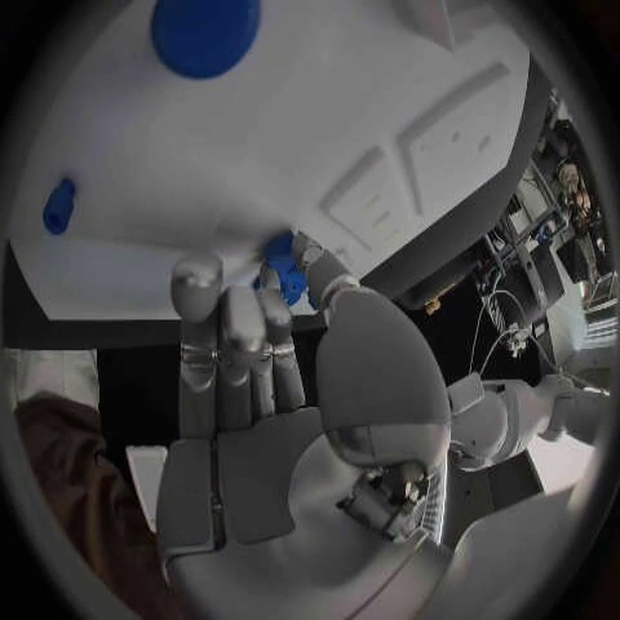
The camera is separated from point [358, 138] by 0.077 m.
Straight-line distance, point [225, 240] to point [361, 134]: 0.101 m.
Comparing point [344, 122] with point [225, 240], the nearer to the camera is point [344, 122].
